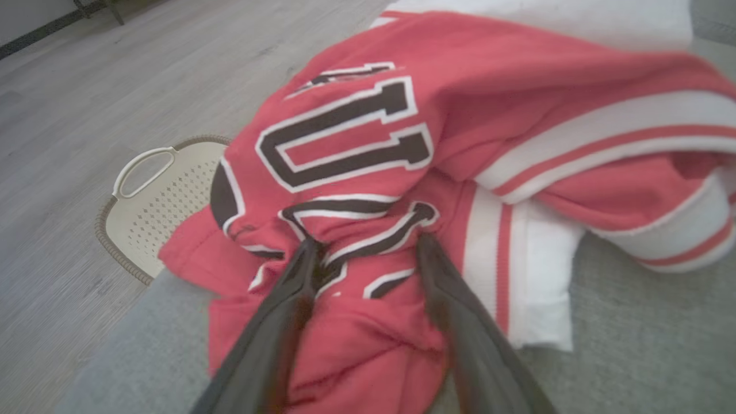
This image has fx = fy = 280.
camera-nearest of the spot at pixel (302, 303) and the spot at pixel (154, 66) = the spot at pixel (302, 303)
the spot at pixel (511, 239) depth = 0.089 m
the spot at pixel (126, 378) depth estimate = 0.099 m
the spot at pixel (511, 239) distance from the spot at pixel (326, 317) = 0.062 m
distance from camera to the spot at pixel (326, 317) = 0.079 m
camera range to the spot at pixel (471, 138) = 0.090 m
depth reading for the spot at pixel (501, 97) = 0.086 m
